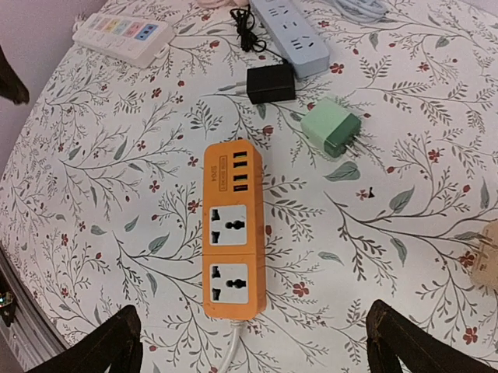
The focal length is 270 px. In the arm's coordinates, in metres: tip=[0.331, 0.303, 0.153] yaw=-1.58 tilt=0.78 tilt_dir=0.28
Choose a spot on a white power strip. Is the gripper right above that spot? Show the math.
White power strip: pixel (134, 40)
Going straight down, the gripper lands at: (295, 289)
Gap right in the image ≈ -0.211 m
Gap up in the image ≈ 0.344 m
Image right, in the arm's axes = (cos(yaw), sin(yaw)) = (cos(-1.58), sin(-1.58)) = (-0.009, -1.000)
Image up, in the arm's axes = (-sin(yaw), cos(yaw)) = (1.000, -0.009)
Move = gap right * image right + gap up * image up = -0.211 * (-0.009, -1.000) + 0.344 * (1.000, -0.009) = (0.346, 0.208) m
Goal = tip + move = (0.331, 0.303) + (0.346, 0.208) = (0.677, 0.511) m
Distance to move = sqrt(0.346^2 + 0.208^2) = 0.404 m
Lined up (within 0.02 m)? 0.404 >= 0.02, so no
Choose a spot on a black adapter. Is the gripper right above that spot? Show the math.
Black adapter: pixel (270, 83)
Going straight down, the gripper lands at: (295, 289)
Gap right in the image ≈ -0.008 m
Gap up in the image ≈ 0.199 m
Image right, in the arm's axes = (cos(yaw), sin(yaw)) = (cos(-1.58), sin(-1.58)) = (-0.009, -1.000)
Image up, in the arm's axes = (-sin(yaw), cos(yaw)) = (1.000, -0.009)
Move = gap right * image right + gap up * image up = -0.008 * (-0.009, -1.000) + 0.199 * (1.000, -0.009) = (0.199, 0.006) m
Goal = tip + move = (0.331, 0.303) + (0.199, 0.006) = (0.530, 0.309) m
Distance to move = sqrt(0.199^2 + 0.006^2) = 0.199 m
Lined up (within 0.02 m)? 0.199 >= 0.02, so no
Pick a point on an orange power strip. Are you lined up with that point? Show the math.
Orange power strip: pixel (234, 271)
Going straight down, the gripper lands at: (295, 289)
Gap right in the image ≈ -0.046 m
Gap up in the image ≈ 0.019 m
Image right, in the arm's axes = (cos(yaw), sin(yaw)) = (cos(-1.58), sin(-1.58)) = (-0.009, -1.000)
Image up, in the arm's axes = (-sin(yaw), cos(yaw)) = (1.000, -0.009)
Move = gap right * image right + gap up * image up = -0.046 * (-0.009, -1.000) + 0.019 * (1.000, -0.009) = (0.019, 0.046) m
Goal = tip + move = (0.331, 0.303) + (0.019, 0.046) = (0.350, 0.349) m
Distance to move = sqrt(0.019^2 + 0.046^2) = 0.050 m
Lined up (within 0.02 m)? 0.050 >= 0.02, so no
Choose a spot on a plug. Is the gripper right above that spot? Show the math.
Plug: pixel (329, 126)
Going straight down, the gripper lands at: (295, 289)
Gap right in the image ≈ 0.043 m
Gap up in the image ≈ 0.139 m
Image right, in the arm's axes = (cos(yaw), sin(yaw)) = (cos(-1.58), sin(-1.58)) = (-0.009, -1.000)
Image up, in the arm's axes = (-sin(yaw), cos(yaw)) = (1.000, -0.009)
Move = gap right * image right + gap up * image up = 0.043 * (-0.009, -1.000) + 0.139 * (1.000, -0.009) = (0.139, -0.044) m
Goal = tip + move = (0.331, 0.303) + (0.139, -0.044) = (0.470, 0.259) m
Distance to move = sqrt(0.139^2 + (-0.044)^2) = 0.146 m
Lined up (within 0.02 m)? 0.146 >= 0.02, so no
